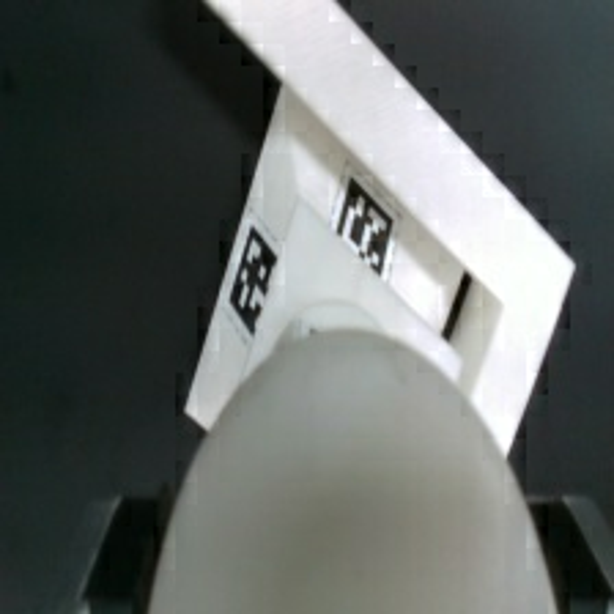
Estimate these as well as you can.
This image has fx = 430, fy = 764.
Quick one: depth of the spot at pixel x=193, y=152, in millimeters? 180 mm from the camera.
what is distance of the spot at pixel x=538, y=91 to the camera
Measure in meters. Approximately 0.183 m.
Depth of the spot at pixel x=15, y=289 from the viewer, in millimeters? It's roughly 183 mm from the lens.
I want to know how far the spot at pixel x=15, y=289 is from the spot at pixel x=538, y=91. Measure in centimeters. 22.6 cm or so.
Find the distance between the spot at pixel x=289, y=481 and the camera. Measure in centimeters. 6.7 cm or so.
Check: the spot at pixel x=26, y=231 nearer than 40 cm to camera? yes
